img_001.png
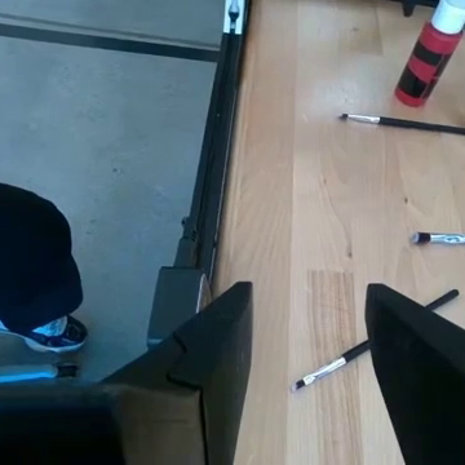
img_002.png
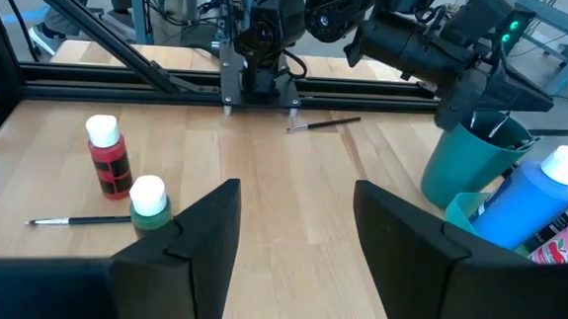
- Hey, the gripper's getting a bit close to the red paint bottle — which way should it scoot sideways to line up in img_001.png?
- Right.
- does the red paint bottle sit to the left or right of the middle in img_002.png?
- Left.
